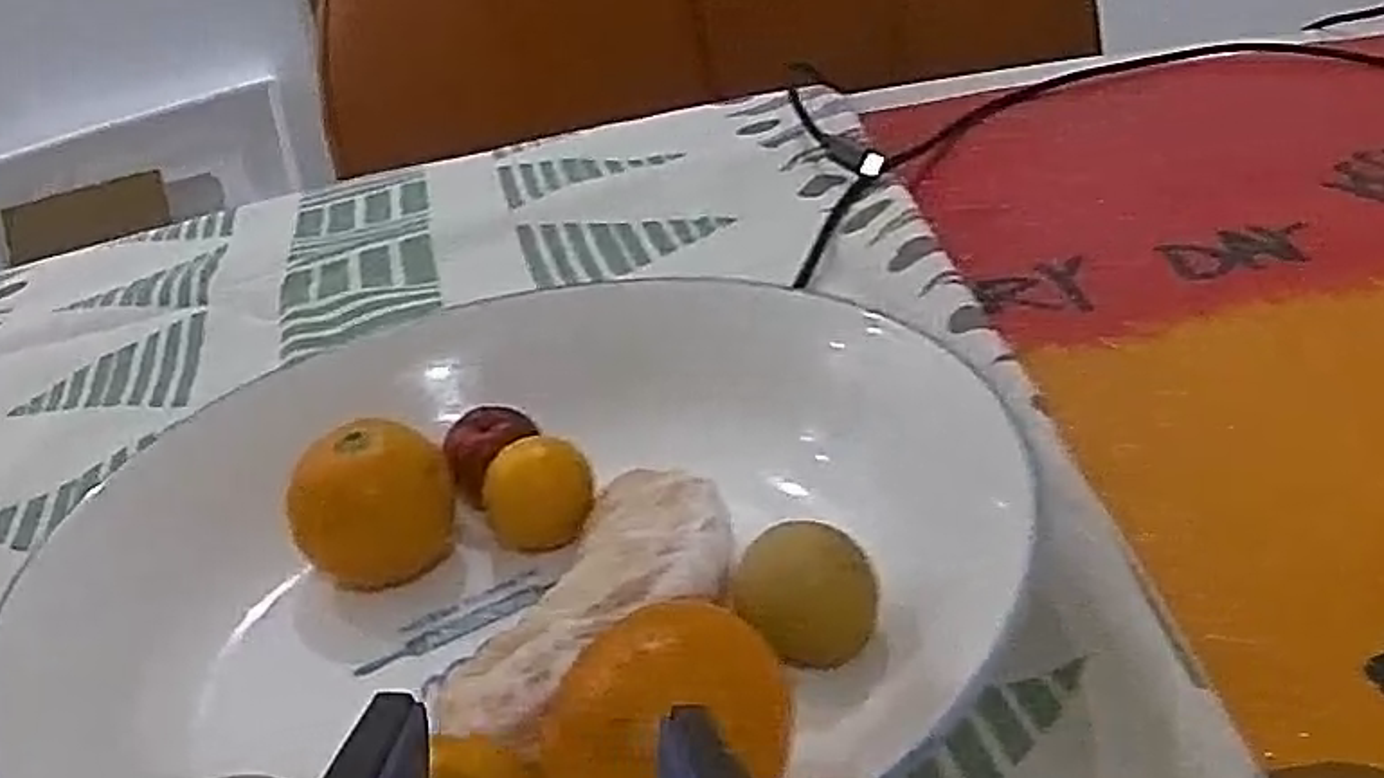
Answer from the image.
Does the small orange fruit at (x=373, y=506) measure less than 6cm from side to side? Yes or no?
yes
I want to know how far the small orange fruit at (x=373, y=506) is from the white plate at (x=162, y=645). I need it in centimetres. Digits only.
5.5
